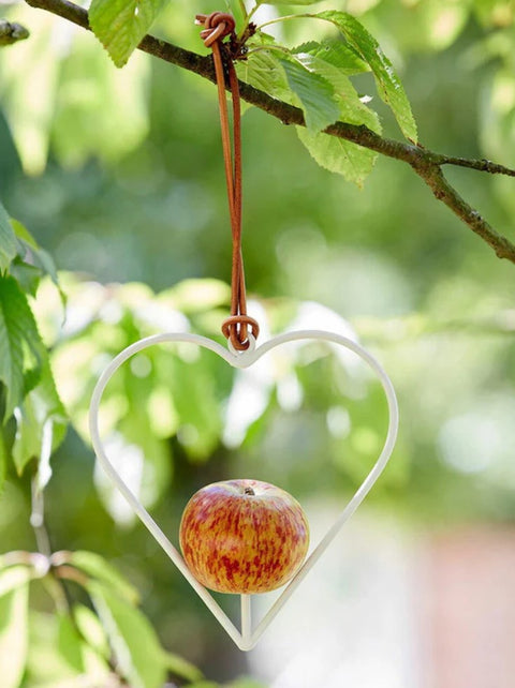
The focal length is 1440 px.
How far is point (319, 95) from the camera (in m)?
0.719
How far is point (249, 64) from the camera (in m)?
0.788
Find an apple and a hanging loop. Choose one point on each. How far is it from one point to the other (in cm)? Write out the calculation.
Apple: pixel (244, 536), depth ≈ 78.2 cm
Hanging loop: pixel (234, 173), depth ≈ 75.5 cm
Difference across the image ≈ 19.5 cm
Depth difference = 78.2 - 75.5 = 2.7 cm
Distance = √(difference across the image² + depth difference²) = √(19.5² + 2.7²) = 19.7 cm
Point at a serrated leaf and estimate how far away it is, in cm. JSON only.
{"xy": [377, 66], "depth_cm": 75.6}
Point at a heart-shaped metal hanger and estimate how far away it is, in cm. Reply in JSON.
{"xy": [244, 362], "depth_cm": 76.9}
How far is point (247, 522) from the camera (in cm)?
78.5
